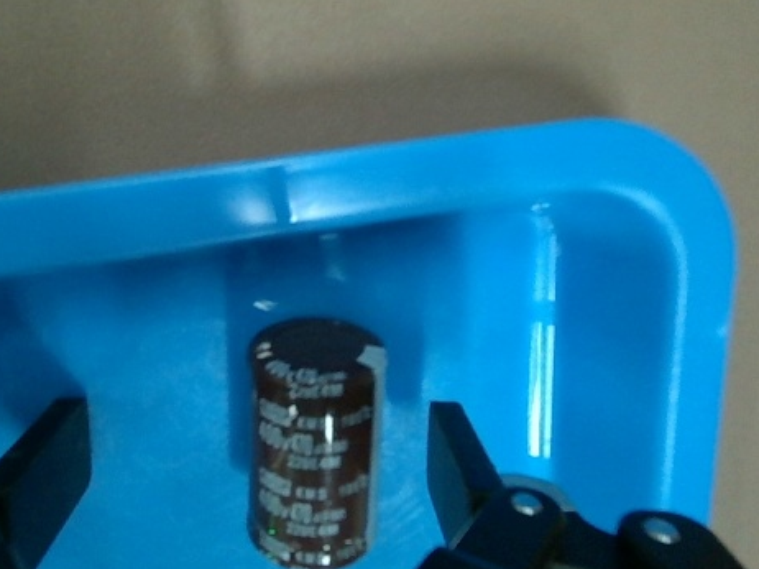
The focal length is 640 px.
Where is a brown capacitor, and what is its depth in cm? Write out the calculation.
Pixel: (312, 439)
Opposite edges: (253, 445), (378, 445)
Apparent span = 378 − 253 = 125 px
Real span ≈ 2.6 cm
Distance from the camera = focal length × real span ÷ apparent span = 640 × 2.6 ÷ 125 = 13.3 cm
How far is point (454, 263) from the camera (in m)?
0.154
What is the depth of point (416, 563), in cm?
17.6
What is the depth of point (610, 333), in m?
0.149
